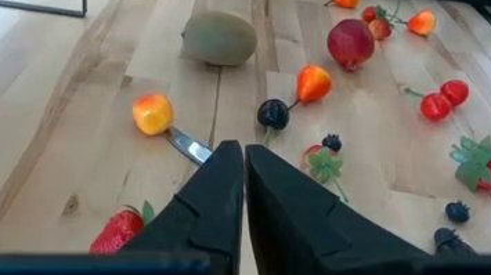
Q1. After trading the spots of the strawberry at (483, 169) and the red apple-like ball, which way would the strawberry at (483, 169) have moved in the picture, right or left? Answer in JSON.
A1. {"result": "left"}

Q2. In a Ken Burns effect going from the strawberry at (483, 169) to the red apple-like ball, does the view drift right or left? Answer in JSON.
A2. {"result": "left"}

